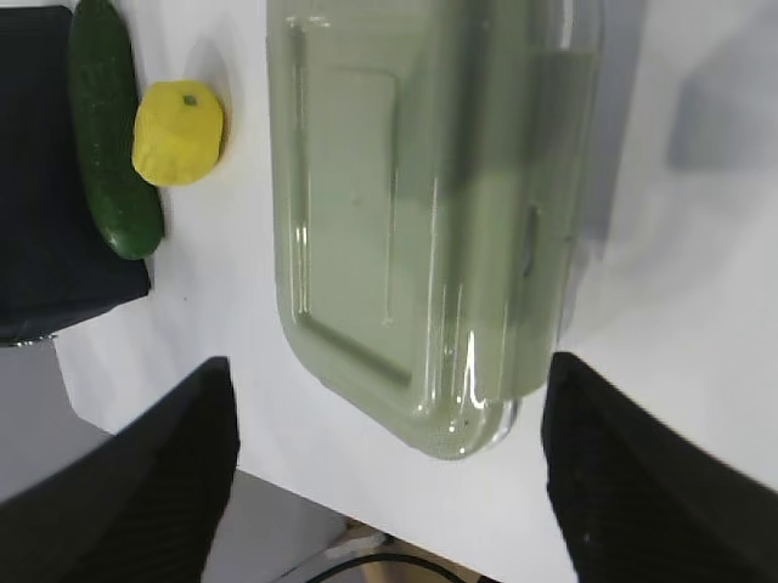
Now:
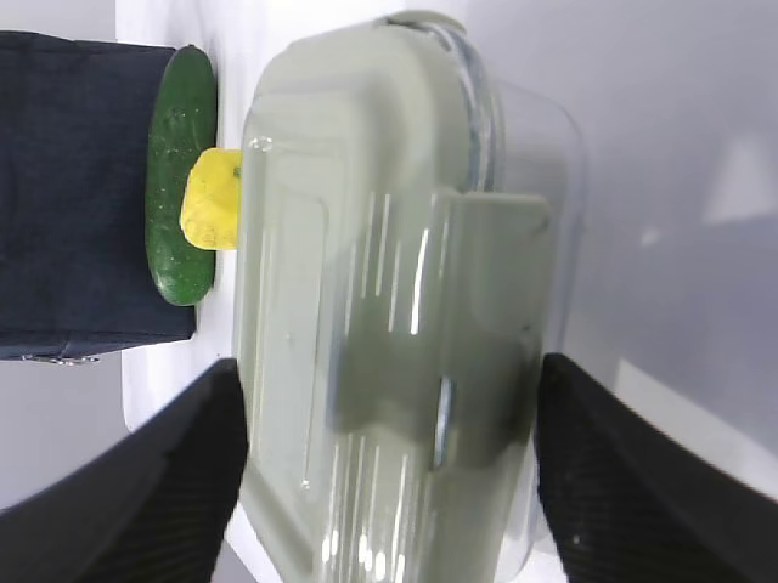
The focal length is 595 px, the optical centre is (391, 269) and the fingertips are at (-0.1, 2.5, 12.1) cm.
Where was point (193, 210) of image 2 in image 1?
[150, 145]
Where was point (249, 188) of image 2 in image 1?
[280, 73]
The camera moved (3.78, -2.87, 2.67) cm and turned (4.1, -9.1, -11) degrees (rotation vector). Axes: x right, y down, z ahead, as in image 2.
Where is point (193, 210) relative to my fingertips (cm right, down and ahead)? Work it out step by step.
Same point in image 1: (150, 145)
Lens distortion: small
Corrected for the turn = (150, 145) rotated by (-4.1, 9.1, 11) degrees = (278, 161)
Parallax in x = 278 − 193 = 85 px
Pixels from centre = 278 − 391 = -113 px
Depth = (focal length × move right − pixels from centre × move ahead) / parallax = (595 × 3.78 − (-113) × 2.67) / 85 = (2249.1 − (-301.71)) / 85 = 2550.81 / 85 = 30.0 cm
Right of the camera = (x − centre x) × depth / focal length = (193 − 391) × 30.0 / 595 = -10.0 cm
Down from the camera = (y − centre y) × depth / focal length = (210 − 269) × 30.0 / 595 = -3.0 cm
Offset = (right, down, depth) − fingertips = (-10.0, -3.0, 30.0) − (-0.1, 2.5, 12.1) = (-9.9, -5.5, 17.9) cm
Is that point where the fingertips would close? no
